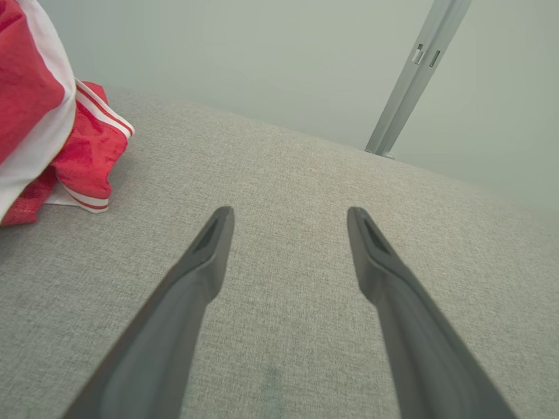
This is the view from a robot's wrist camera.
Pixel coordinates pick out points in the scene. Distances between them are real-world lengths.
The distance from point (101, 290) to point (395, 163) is 39.4 centimeters.
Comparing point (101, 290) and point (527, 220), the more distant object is point (527, 220).
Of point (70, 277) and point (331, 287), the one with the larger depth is point (331, 287).
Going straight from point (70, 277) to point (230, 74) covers 60.3 centimeters.
